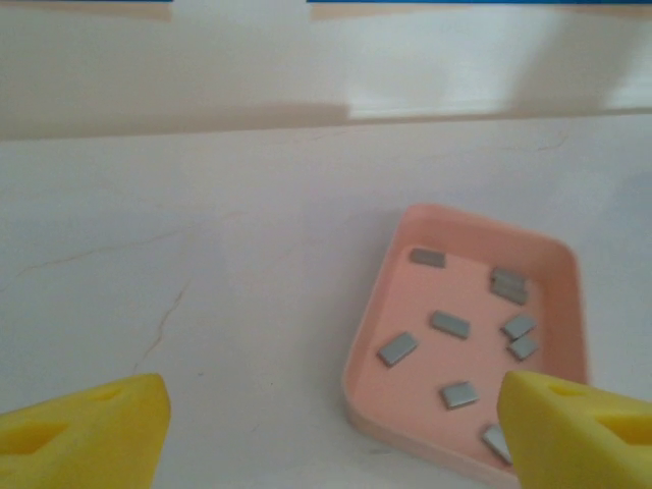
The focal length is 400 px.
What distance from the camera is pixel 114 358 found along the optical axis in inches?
10.26

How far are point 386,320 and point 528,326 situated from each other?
0.103 meters

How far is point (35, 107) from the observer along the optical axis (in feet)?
1.356

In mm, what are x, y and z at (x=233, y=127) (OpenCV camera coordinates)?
(-108, -136, 467)

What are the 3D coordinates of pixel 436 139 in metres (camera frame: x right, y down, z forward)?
(0.128, -0.121, 0.464)

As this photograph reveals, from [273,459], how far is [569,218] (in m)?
0.339

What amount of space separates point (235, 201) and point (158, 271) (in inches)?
3.86

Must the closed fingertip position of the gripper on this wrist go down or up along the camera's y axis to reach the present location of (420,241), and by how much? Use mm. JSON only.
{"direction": "up", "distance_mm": 36}

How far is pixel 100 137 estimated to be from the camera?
0.438 meters

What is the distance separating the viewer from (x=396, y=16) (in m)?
0.413

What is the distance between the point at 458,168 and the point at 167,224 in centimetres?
29.7

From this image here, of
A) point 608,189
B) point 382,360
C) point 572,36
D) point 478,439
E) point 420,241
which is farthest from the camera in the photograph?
point 572,36

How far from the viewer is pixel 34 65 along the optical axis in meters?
0.387

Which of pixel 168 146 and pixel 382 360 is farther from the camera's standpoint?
pixel 168 146

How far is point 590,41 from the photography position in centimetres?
47.1

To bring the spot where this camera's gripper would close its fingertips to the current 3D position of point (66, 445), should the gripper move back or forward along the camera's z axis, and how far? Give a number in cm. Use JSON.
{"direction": "back", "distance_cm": 3.2}

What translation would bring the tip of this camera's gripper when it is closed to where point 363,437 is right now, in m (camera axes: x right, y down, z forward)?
(0.020, 0.079, 0.142)

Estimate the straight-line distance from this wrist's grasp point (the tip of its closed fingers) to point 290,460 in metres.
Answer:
0.159

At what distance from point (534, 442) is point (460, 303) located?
23.2cm

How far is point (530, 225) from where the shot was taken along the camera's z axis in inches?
14.59

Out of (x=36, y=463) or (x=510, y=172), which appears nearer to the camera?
(x=36, y=463)

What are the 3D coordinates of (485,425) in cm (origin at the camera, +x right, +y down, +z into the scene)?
(9.6, 11.0, 24.0)

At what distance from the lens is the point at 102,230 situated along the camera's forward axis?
13.30 inches

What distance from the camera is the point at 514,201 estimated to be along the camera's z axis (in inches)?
15.51

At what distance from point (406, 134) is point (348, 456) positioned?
1.159 feet

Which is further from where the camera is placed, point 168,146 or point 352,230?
point 168,146

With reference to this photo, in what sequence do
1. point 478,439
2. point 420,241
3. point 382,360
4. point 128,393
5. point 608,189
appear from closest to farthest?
point 128,393, point 478,439, point 382,360, point 420,241, point 608,189
